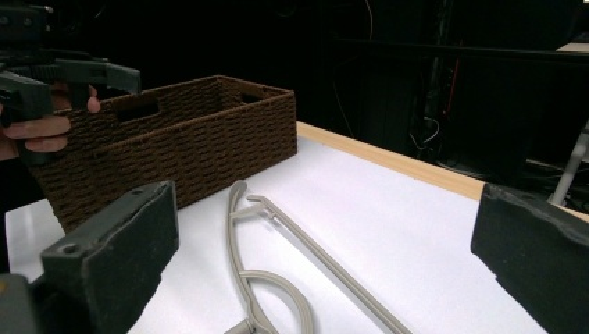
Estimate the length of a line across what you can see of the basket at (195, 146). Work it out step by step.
Real size ≈ 36.6 cm
Opposite edges: (37, 178), (294, 119)
Apparent size = √((294 - 37)² + (178 - 119)²) = 264 px
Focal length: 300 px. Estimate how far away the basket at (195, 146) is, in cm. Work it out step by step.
Depth = focal length · real size / apparent size = 300 · 36.6 / 264 = 41.6 cm
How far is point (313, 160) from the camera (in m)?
0.554
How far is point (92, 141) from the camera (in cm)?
54.6
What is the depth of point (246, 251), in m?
0.368
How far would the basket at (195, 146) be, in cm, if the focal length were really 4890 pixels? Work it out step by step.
Depth = focal length · real size / apparent size = 4890 · 36.6 / 264 = 677.9 cm
